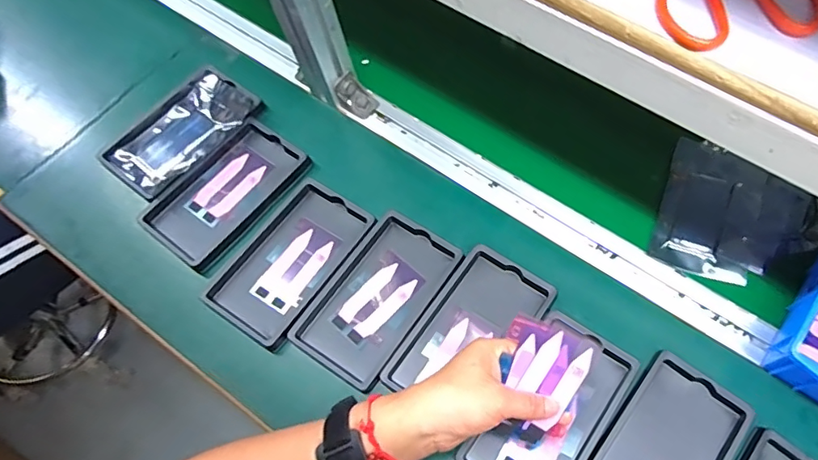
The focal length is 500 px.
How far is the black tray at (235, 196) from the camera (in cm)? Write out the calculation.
Edges: (169, 248), (284, 140)
Real span ≈ 16.5 cm
Span in pixels = sqrt((284 - 169)^2 + (248 - 140)^2) = 158 px
Depth = focal length * real span / span in pixels = 500 * 16.5 / 158 = 52.2 cm
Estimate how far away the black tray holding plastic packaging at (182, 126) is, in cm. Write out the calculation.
Edges: (124, 182), (237, 84)
Real span ≈ 16.4 cm
Span in pixels = sqrt((237 - 124)^2 + (182 - 84)^2) = 150 px
Depth = focal length * real span / span in pixels = 500 * 16.4 / 150 = 54.7 cm
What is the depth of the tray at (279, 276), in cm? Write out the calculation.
Edges: (338, 195), (236, 325)
Real span ≈ 16.4 cm
Span in pixels = sqrt((338 - 236)^2 + (325 - 195)^2) = 165 px
Depth = focal length * real span / span in pixels = 500 * 16.4 / 165 = 49.7 cm
